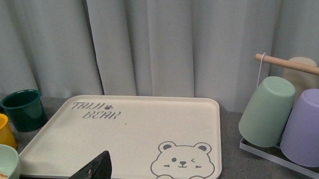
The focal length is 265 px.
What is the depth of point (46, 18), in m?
0.571
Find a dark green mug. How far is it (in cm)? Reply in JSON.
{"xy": [23, 110], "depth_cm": 54.1}
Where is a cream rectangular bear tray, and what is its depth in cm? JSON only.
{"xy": [140, 136], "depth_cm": 55.0}
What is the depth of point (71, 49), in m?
0.603
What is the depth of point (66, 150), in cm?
51.4
